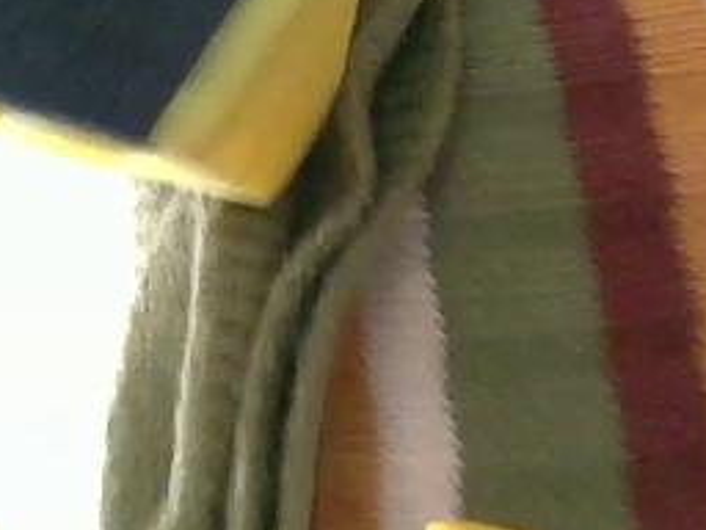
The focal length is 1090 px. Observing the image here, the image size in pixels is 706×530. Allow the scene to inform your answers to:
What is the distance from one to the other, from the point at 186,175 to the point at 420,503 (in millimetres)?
54

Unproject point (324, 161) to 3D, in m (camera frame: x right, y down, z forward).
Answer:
(-0.003, -0.012, 0.123)

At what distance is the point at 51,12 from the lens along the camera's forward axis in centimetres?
7.2

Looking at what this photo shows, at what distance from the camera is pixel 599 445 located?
122 mm

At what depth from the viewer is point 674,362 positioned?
0.399 ft

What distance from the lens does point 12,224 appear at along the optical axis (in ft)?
0.498

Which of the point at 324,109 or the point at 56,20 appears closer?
the point at 56,20

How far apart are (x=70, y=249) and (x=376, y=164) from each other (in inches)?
1.92

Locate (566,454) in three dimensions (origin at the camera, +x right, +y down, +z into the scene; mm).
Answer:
(22, 20, 122)

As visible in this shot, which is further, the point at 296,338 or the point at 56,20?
the point at 296,338

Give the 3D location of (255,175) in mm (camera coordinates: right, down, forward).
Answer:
(-9, -8, 102)

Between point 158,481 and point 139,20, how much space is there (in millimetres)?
69

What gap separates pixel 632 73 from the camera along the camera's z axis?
0.127 meters

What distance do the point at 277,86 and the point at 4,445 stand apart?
8.1 centimetres

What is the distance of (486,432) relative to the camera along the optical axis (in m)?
0.125

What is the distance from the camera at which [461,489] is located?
0.409ft

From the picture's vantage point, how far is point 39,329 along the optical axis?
150 millimetres

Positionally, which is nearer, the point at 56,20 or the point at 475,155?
the point at 56,20

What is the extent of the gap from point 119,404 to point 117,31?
7.0 centimetres

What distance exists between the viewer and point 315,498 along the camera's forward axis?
0.423ft

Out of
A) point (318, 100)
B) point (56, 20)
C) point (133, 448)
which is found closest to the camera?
point (56, 20)

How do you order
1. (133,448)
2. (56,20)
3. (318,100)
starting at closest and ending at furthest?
1. (56,20)
2. (318,100)
3. (133,448)

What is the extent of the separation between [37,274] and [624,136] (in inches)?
3.16
